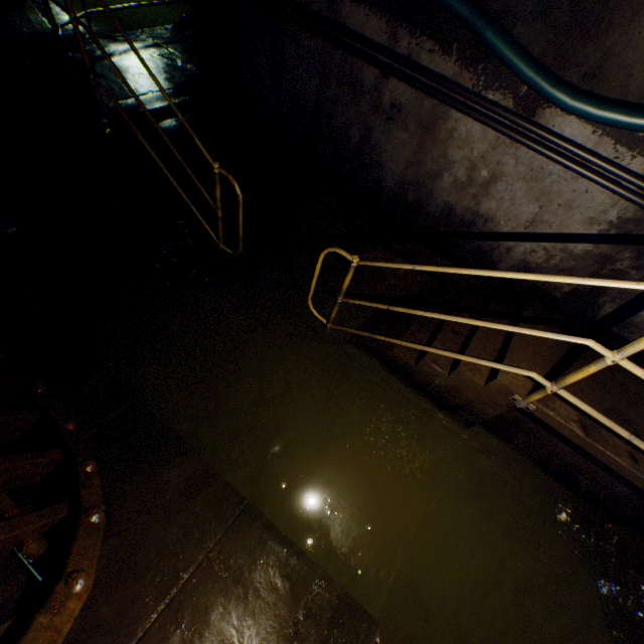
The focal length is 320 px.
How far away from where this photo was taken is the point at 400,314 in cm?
352

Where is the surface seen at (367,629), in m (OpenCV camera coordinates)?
(0.31, 2.11, 2.21)

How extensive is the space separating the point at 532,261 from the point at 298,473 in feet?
9.90

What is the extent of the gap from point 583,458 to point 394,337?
1927mm

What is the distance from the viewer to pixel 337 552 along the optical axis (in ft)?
8.28

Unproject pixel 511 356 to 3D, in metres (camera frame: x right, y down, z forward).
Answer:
(1.59, 0.29, 2.70)

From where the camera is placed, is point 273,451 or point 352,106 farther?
point 352,106

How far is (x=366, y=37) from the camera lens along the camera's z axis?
286 cm

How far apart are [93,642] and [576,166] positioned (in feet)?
14.6

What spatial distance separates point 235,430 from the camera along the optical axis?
2.87 metres

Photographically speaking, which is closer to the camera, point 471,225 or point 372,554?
point 372,554

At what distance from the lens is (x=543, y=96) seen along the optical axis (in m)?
2.32

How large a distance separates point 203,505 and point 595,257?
3.87 m

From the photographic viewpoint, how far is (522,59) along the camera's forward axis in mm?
2268

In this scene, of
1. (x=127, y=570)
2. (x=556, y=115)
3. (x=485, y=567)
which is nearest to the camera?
(x=127, y=570)

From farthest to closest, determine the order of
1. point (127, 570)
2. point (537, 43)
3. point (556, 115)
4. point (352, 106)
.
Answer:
point (352, 106)
point (556, 115)
point (537, 43)
point (127, 570)

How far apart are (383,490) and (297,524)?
0.80 metres

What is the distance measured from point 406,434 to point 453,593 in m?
1.23

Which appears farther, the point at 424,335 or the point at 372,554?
the point at 424,335

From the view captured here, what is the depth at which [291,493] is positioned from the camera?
106 inches

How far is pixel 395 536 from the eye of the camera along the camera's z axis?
8.75 feet

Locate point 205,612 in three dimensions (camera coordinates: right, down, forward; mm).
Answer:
(-739, 1845, 2047)

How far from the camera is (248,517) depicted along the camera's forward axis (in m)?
2.42
